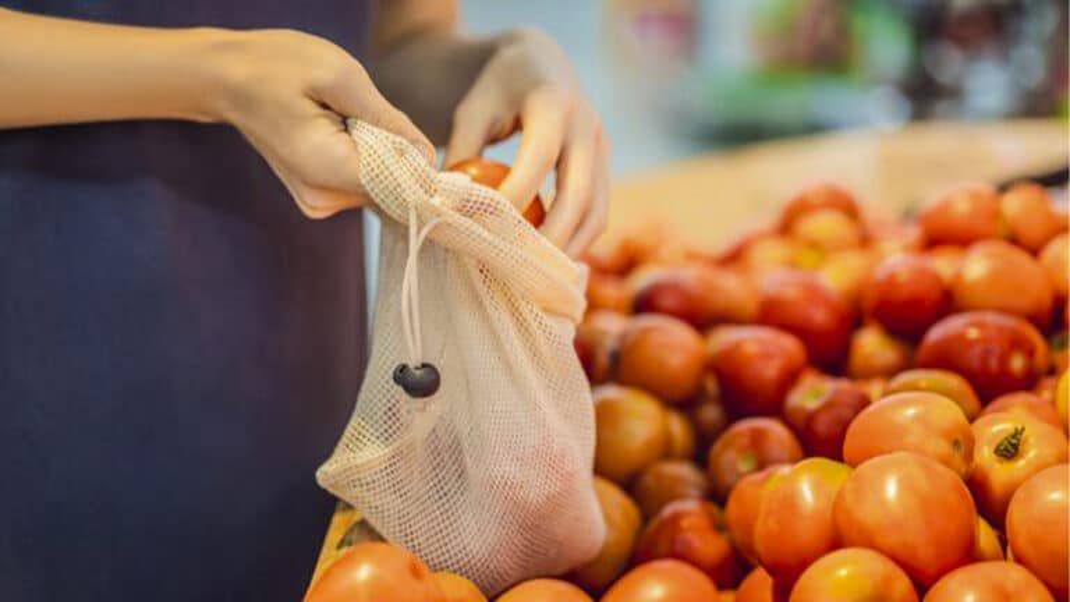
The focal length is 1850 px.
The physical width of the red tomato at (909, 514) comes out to 6.6 centimetres.
